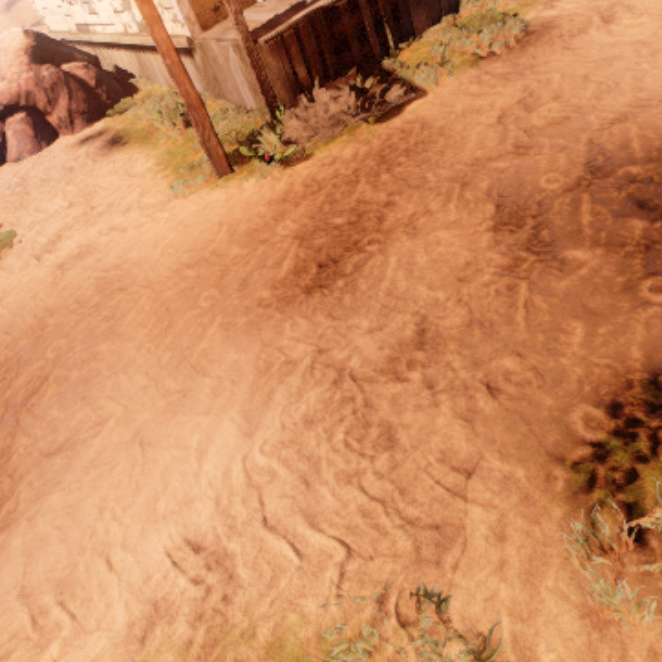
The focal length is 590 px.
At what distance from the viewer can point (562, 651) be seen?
2.25 meters

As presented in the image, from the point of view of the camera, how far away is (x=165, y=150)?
7760 millimetres

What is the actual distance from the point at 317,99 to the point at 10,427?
4.38 metres

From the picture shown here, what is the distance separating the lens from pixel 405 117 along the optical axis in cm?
609

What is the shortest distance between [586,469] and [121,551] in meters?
2.34

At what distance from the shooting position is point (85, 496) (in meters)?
3.55

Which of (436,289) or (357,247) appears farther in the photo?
(357,247)

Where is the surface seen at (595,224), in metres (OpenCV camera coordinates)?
(1.74, -0.72, 3.90)

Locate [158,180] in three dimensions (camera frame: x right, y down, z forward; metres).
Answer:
(-2.15, -1.89, 7.06)

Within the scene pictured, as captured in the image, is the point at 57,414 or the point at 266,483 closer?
the point at 266,483

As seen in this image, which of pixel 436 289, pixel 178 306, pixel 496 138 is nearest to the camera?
pixel 436 289

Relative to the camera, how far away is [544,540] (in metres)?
2.56

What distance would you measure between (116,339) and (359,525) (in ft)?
9.08

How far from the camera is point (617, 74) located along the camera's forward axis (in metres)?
5.29

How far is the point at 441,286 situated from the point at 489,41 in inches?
168

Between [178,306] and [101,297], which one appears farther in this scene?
[101,297]

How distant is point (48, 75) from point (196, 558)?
9.67 meters

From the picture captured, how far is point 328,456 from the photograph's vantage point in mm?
3214

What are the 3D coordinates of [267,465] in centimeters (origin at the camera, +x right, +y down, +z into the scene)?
(-35, 73, 328)

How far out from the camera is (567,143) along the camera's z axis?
15.4 feet

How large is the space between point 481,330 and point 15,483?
3.13 metres

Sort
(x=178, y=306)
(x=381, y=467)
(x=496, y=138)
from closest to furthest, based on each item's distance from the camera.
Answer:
(x=381, y=467) < (x=178, y=306) < (x=496, y=138)

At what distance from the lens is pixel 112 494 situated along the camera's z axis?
11.4 ft
